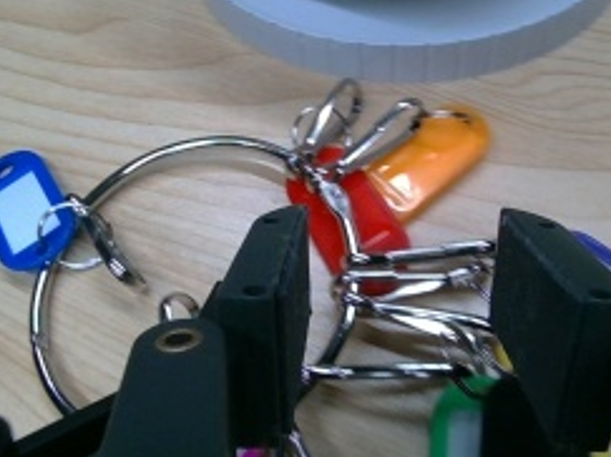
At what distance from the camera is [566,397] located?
0.071 metres

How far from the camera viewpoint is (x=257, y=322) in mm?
73

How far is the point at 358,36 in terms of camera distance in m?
0.168

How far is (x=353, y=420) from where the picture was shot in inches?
4.81

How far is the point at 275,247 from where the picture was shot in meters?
0.087

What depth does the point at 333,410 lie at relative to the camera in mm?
124

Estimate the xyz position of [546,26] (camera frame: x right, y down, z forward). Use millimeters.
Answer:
(75, -63, 164)

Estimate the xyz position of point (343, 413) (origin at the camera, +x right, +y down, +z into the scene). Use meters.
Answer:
(0.009, 0.042, 0.123)

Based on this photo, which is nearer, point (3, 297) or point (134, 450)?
point (134, 450)

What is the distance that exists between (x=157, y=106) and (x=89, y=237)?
5.0 centimetres

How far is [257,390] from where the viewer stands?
0.075 meters

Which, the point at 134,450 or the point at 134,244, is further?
the point at 134,244

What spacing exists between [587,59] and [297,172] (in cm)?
10.3

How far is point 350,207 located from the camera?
5.51 inches

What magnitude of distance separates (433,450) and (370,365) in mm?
22

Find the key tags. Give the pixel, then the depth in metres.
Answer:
(380, 199), 0.145 metres
